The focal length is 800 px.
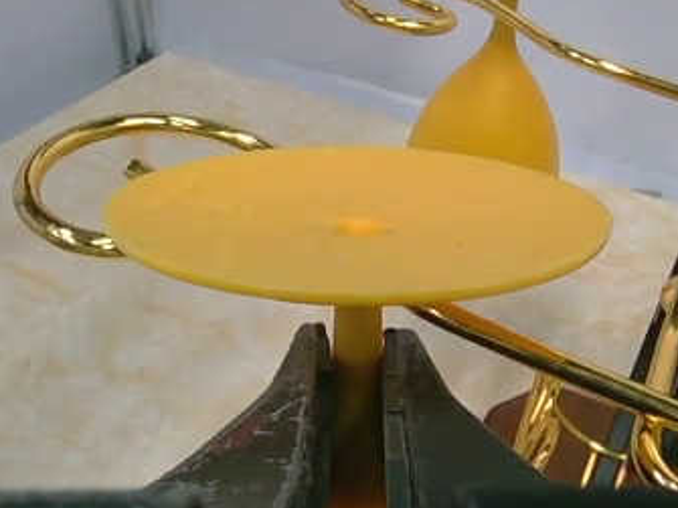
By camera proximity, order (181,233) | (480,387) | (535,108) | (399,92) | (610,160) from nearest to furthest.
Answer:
1. (181,233)
2. (535,108)
3. (480,387)
4. (610,160)
5. (399,92)

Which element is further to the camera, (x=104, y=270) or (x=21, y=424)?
(x=104, y=270)

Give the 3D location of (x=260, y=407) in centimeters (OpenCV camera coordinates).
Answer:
(-1.1, 2.1, 10.8)

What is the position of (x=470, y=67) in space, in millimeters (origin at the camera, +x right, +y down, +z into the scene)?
(61, -86, 364)

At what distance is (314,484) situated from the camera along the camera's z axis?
0.097 meters

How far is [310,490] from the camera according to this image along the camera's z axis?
3.60 inches

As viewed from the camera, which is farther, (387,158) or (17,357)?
(17,357)

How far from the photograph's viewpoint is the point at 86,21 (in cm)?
80.1

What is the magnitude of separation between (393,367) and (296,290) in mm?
28

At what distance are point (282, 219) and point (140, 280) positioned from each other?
17.27 inches

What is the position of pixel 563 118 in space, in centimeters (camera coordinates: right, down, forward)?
(19.4, -11.7, 67.2)

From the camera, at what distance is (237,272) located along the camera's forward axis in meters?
0.108

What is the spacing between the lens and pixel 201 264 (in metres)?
0.110

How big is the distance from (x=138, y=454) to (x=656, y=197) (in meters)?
0.457

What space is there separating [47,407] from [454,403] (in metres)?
0.400

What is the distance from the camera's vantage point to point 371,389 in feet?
0.392

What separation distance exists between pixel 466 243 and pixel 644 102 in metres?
0.574

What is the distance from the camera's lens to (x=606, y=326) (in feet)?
1.684

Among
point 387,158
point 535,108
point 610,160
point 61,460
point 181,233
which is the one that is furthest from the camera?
point 610,160

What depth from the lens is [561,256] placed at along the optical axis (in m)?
0.117

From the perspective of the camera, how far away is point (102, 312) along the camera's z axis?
521 mm

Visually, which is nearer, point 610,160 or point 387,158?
point 387,158

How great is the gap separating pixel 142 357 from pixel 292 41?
0.403m
